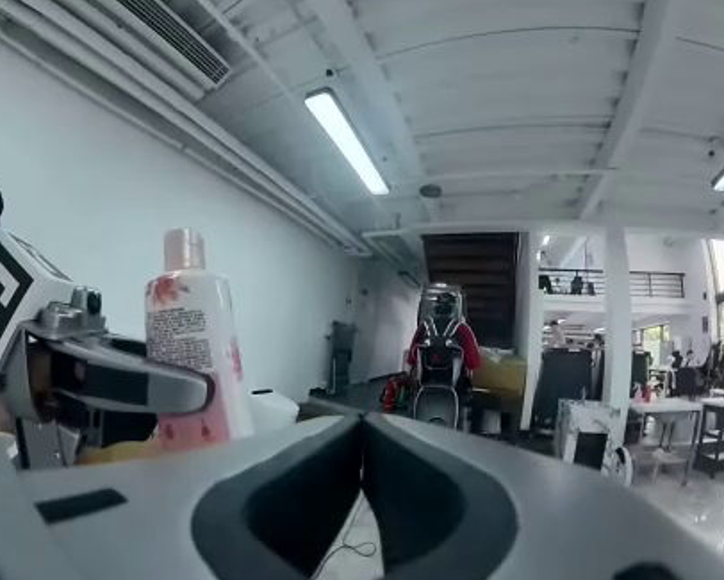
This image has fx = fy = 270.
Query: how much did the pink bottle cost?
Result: i can't tell its price from a photo.
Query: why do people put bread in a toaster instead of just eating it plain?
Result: toasting makes it warm, crispy and a bit more flavorful.
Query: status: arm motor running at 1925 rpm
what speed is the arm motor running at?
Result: 1925 rpm
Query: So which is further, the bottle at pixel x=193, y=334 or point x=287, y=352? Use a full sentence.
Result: Out of the bottle at pixel x=193, y=334 and point x=287, y=352, the one further from the camera is point x=287, y=352.
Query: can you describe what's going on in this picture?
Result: it's a big indoor space with white walls, a white beamed ceiling and long ceiling lights. a gripper on the left is by a pinkish bottle, and another pair of dark-edged gripper fingers fills the bottom of the view. further back there's someone or something in red with straps, plus white tables and an upper level with a railing.
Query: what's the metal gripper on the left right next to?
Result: a pinkish bottle with a printed label
